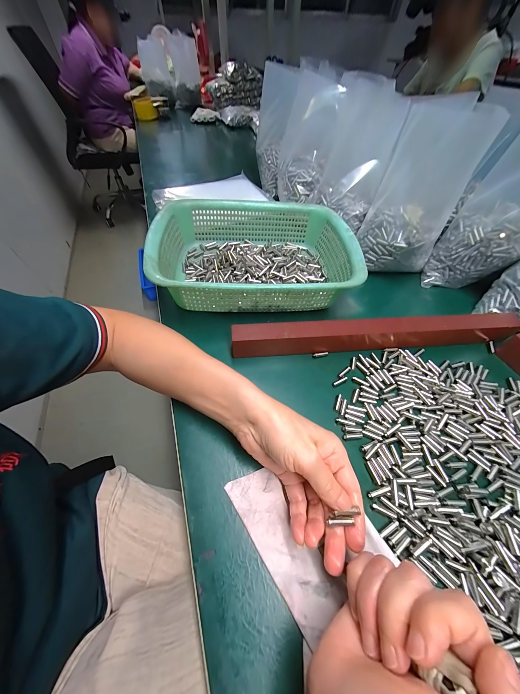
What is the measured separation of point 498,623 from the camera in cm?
17.2

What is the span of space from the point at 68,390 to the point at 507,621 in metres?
0.608

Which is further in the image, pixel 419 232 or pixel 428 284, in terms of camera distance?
pixel 428 284

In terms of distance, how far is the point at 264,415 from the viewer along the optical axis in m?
0.189

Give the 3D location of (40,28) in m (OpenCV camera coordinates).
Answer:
(-1.235, -1.787, 1.305)

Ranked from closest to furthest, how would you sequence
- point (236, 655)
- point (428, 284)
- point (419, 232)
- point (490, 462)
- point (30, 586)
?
point (236, 655)
point (30, 586)
point (490, 462)
point (419, 232)
point (428, 284)

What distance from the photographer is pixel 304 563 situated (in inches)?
7.33

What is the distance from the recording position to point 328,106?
0.438 meters

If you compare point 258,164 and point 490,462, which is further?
point 258,164

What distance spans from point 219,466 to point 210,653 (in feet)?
0.379

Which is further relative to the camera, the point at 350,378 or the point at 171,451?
the point at 171,451

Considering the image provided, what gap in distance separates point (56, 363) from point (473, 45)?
157.6cm

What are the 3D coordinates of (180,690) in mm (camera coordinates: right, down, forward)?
(-64, 276, 187)

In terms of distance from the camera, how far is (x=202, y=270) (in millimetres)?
381

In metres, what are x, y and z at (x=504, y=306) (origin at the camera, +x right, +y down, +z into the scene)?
(0.361, -0.060, 0.343)

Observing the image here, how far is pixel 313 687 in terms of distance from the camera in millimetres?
124

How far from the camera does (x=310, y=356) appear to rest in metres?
0.316

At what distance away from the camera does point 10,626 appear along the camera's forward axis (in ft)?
0.561

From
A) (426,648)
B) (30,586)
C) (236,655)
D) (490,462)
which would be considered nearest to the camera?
(426,648)

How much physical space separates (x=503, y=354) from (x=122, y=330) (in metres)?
0.494

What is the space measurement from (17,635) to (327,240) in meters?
0.563

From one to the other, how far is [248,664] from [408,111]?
63.3 cm

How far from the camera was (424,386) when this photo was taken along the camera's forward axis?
0.938 ft
